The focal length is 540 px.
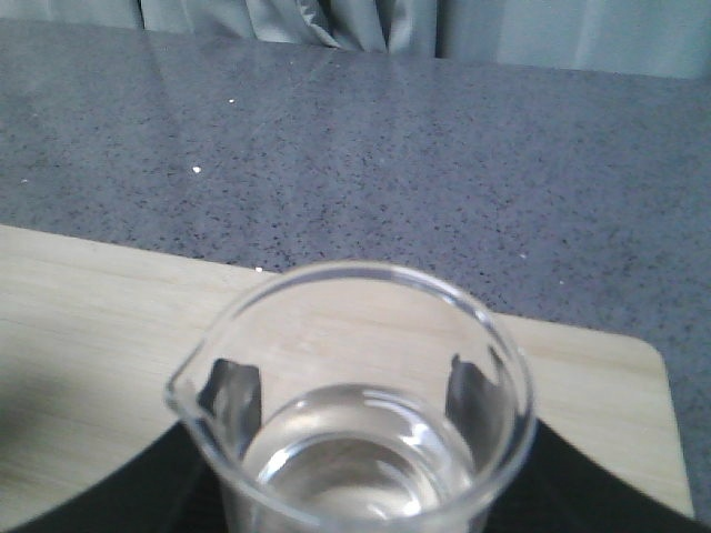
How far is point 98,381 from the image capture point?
173mm

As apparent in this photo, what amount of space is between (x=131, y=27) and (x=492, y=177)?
0.41 meters

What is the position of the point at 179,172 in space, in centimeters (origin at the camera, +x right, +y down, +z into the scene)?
(-10.3, -4.7, 31.3)

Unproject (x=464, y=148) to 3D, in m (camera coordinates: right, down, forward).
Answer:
(0.065, -0.066, 0.338)

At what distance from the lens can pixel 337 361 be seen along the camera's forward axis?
0.366ft

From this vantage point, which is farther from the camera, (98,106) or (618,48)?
(618,48)

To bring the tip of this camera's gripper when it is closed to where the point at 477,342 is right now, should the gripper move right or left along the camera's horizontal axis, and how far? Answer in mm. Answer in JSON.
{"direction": "right", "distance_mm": 23}

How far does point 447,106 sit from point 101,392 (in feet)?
0.98

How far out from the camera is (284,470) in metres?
0.10

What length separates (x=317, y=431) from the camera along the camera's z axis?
10.6 centimetres

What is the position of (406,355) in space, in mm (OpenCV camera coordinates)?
(10, 21, 112)

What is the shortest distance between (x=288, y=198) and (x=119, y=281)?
0.11 m

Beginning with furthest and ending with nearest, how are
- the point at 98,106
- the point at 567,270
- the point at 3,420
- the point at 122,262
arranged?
the point at 98,106 → the point at 567,270 → the point at 122,262 → the point at 3,420

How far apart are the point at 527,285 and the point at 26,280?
0.20 m

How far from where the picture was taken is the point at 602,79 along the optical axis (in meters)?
0.42

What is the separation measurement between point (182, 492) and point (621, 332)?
192 mm

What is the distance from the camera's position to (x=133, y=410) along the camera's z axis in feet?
0.54

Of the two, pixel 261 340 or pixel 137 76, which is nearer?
pixel 261 340

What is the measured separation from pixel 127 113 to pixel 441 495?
35.9 centimetres

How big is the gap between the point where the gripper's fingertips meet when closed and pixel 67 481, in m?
0.09

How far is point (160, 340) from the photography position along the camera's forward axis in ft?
0.61

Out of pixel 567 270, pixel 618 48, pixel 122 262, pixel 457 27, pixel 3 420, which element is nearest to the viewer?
pixel 3 420

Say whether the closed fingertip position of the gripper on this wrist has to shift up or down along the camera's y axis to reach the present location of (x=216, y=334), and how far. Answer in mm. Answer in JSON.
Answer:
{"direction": "up", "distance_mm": 17}

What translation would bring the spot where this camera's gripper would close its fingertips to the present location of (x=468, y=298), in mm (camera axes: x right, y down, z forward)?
(35, -18, 61)

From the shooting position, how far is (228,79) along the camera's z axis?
16.86 inches

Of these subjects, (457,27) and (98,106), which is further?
(457,27)

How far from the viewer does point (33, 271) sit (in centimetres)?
21.5
